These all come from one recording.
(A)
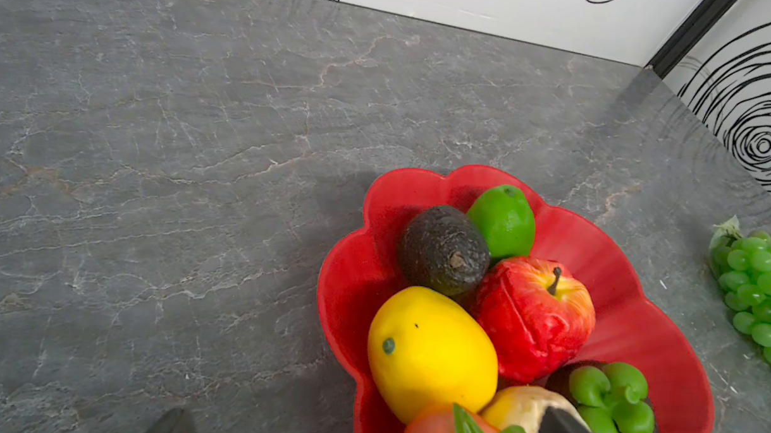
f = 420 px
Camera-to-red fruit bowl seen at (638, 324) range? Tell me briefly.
30.0 cm or so.
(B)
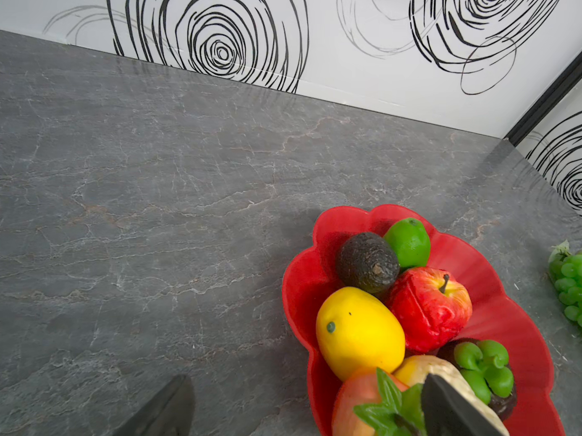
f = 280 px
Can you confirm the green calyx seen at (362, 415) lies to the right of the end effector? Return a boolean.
True
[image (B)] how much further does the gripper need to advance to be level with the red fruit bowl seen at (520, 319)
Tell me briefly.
15.0 cm along the approach axis.
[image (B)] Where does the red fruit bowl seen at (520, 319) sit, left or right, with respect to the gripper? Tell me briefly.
Looks like right.
